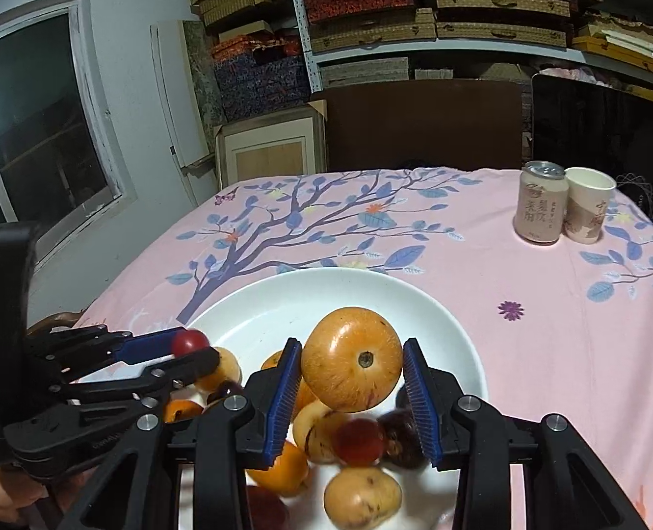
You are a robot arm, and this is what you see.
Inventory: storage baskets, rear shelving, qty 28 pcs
How much distance separates the camera from the big round orange-yellow fruit at (352, 366)? I need it in millimeters.
about 109 millimetres
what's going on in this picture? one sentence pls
Two black grippers with blue pads reach over a white dish of red, orange and yellow fruit on a pink table cover with a tree print, with a can and a cup behind.
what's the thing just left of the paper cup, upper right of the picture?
a drink can
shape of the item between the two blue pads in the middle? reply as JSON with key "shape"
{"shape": "round"}
So how far away from us is the point at (523, 205) in this picture? I need it in millimeters.
about 303 millimetres
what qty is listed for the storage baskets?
The listed quantity is 28 pcs.
distance the big round orange-yellow fruit at (352, 366) and the point at (235, 420)
I need it in millimeters.
about 50 millimetres
